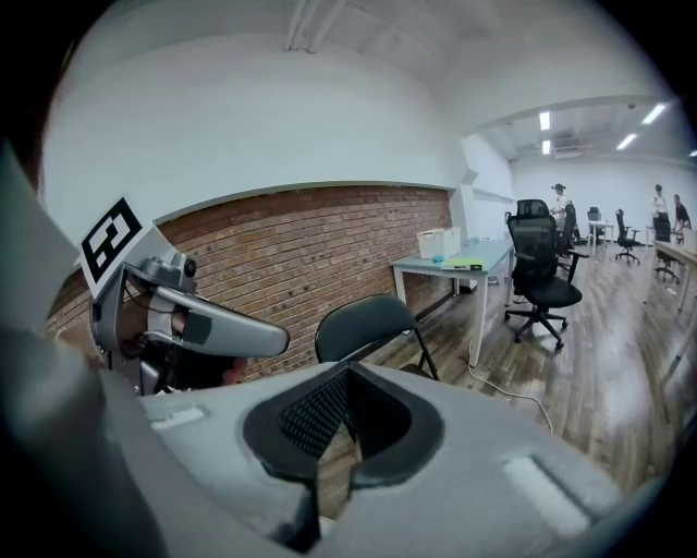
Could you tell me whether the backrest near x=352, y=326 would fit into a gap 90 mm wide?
No
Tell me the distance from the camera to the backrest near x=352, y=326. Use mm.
Approximately 622 mm
